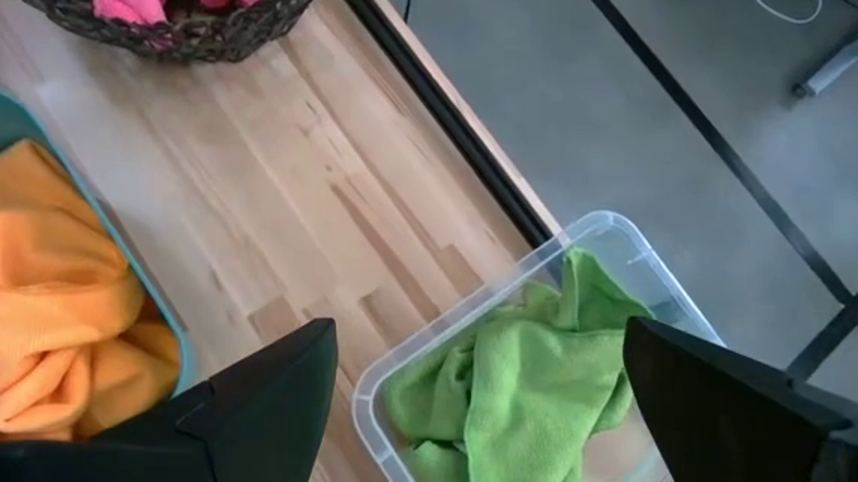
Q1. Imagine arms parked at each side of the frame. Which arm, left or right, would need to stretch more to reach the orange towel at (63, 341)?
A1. Right.

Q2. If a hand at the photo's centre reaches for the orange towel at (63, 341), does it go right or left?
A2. Left.

